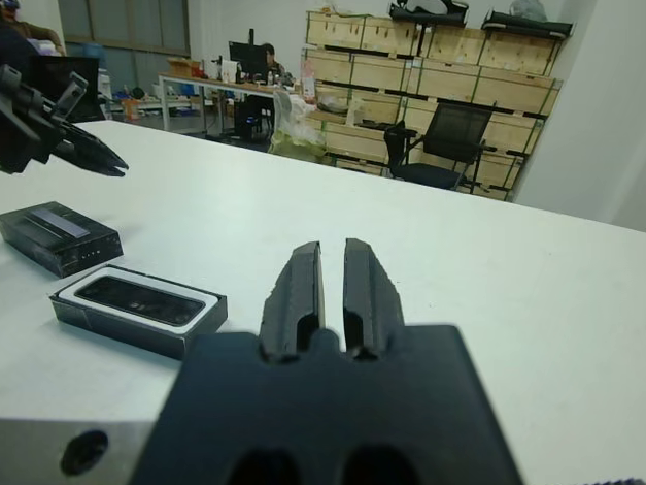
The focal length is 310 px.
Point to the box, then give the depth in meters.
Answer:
(138, 324), 0.193 meters

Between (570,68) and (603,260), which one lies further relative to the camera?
(570,68)

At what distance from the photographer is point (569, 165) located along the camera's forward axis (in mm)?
2058

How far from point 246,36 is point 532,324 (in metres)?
4.746

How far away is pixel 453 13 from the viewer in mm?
2341

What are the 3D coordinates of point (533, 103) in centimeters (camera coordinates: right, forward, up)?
(160.0, 232.2, 105.5)

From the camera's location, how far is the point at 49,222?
285 mm

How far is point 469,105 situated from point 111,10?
414.2 cm

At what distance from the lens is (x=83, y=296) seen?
20.9cm

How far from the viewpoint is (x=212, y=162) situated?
2.030 feet

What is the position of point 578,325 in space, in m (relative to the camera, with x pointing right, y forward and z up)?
(0.241, 0.274, -0.078)

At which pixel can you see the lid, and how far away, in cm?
[58,238], 26.3 cm

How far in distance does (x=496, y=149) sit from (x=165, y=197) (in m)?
2.730

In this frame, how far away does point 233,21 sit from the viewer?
158.86 inches

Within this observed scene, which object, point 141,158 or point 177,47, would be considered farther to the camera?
point 177,47

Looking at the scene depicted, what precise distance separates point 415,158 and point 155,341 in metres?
2.699

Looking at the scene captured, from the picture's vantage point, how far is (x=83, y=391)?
16.8 cm

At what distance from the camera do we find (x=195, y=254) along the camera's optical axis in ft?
1.025
